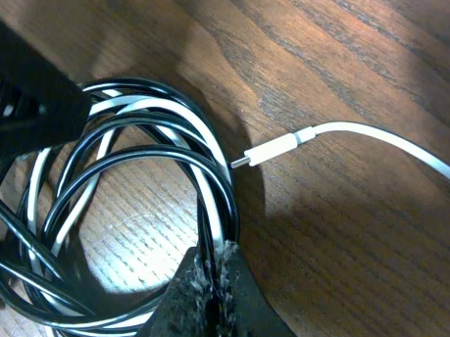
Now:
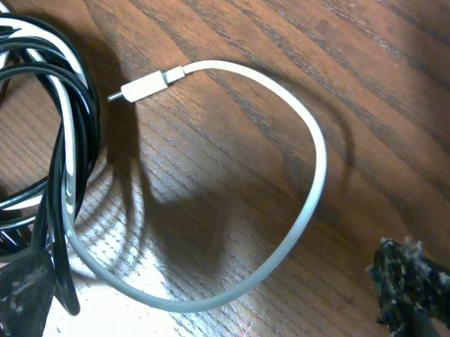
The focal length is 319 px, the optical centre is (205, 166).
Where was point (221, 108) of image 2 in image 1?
[387, 160]
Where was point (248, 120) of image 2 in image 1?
[423, 175]
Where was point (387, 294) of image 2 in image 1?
on the gripper
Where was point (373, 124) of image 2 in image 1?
out of view
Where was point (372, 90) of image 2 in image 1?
out of view
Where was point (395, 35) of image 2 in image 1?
out of view
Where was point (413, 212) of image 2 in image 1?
out of view
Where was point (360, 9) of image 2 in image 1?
out of view
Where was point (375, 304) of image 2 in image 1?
on the gripper
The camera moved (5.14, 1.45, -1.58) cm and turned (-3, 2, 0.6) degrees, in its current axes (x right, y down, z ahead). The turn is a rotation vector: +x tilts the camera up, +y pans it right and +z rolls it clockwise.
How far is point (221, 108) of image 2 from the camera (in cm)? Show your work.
In image 1: (387, 160)
Lens distortion: small
With the camera's turn undone = (387, 160) rotated by (3, -2, -0.6) degrees = (373, 142)
Parallax in x = 373 - 221 = 152 px
Pixels from centre = 373 - 205 = 168 px
Depth = (focal length × move right - pixels from centre × move ahead) / parallax = (319 × 5.14 - 168 × (-1.58)) / 152 = (1639.66 - (-265.44)) / 152 = 1905.1 / 152 = 12.5 cm
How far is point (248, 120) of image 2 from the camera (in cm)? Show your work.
In image 1: (423, 175)
Lens distortion: small
With the camera's turn undone = (423, 175) rotated by (3, -2, -0.6) degrees = (407, 156)
Parallax in x = 407 - 248 = 159 px
Pixels from centre = 407 - 205 = 202 px
Depth = (focal length × move right - pixels from centre × move ahead) / parallax = (319 × 5.14 - 202 × (-1.58)) / 159 = (1639.66 - (-319.16)) / 159 = 1958.82 / 159 = 12.3 cm
